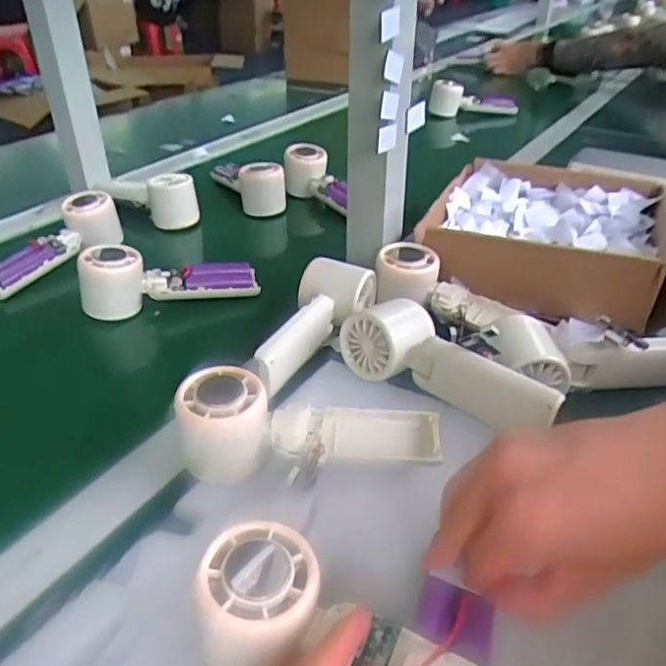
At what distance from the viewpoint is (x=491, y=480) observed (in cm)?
26.5

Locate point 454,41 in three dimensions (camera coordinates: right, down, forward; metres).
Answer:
(0.413, -0.987, 2.028)

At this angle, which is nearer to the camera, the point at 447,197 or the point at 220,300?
the point at 220,300

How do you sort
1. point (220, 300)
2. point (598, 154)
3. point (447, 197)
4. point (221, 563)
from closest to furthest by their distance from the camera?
point (221, 563) < point (220, 300) < point (447, 197) < point (598, 154)

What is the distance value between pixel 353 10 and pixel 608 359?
32.3cm

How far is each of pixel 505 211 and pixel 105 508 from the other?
19.24 inches

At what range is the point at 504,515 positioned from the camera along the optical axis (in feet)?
0.828

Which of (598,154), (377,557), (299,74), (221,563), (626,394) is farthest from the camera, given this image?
(299,74)

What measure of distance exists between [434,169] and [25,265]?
2.974ft

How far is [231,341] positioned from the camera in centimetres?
61.7

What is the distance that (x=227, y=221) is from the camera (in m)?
0.774

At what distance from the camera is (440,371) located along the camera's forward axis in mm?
432

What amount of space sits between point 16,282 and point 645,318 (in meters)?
0.583

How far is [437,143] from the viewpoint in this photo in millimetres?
1187

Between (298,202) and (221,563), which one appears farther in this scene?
(298,202)

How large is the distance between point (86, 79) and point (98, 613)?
62.7 centimetres

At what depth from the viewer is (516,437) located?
10.54 inches

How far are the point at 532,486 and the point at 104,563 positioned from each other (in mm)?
235

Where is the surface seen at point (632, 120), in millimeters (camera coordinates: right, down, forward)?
(657, -468, 1332)

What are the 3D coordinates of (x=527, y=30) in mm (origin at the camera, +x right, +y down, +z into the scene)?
(789, -1228, 2434)

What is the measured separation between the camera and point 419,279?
526 mm

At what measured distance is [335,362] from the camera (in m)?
0.477

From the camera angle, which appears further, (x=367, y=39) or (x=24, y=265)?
(x=24, y=265)
